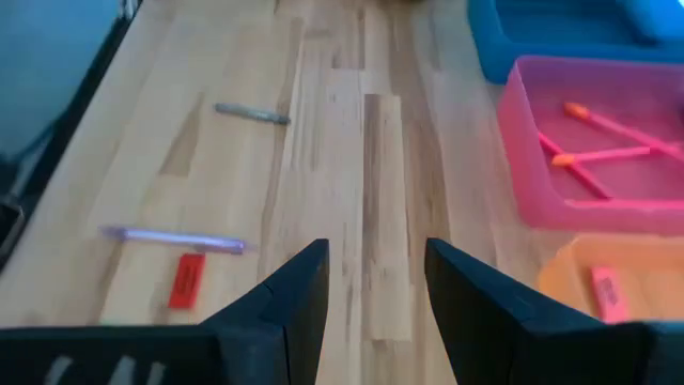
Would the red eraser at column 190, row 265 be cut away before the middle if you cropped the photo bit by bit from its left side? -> yes
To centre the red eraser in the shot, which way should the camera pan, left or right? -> left
